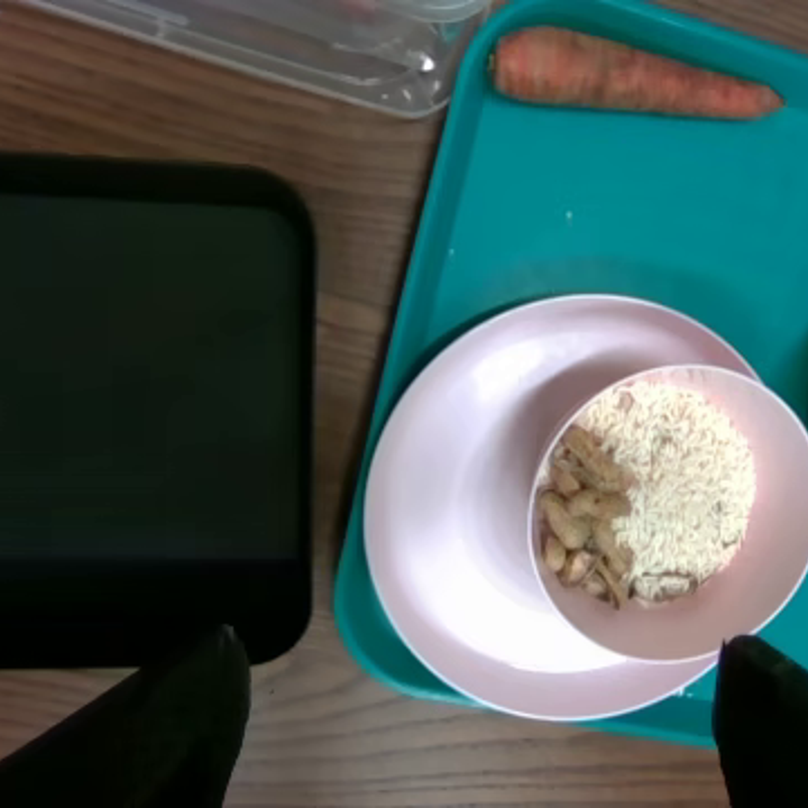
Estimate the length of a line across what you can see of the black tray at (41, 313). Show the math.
True size ≈ 20.2 cm
Edges: (39, 158), (39, 665)
Size in the image = 665 - 158 = 507 px
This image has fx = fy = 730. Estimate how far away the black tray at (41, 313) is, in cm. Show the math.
Distance from the camera = focal length * true size / size in the image = 730 * 20.2 / 507 = 29.1 cm
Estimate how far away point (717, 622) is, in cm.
30.1
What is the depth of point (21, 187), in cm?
27.8
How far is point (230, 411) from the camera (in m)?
0.302
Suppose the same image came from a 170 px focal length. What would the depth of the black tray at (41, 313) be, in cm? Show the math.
Distance from the camera = focal length * true size / size in the image = 170 * 20.2 / 507 = 6.8 cm
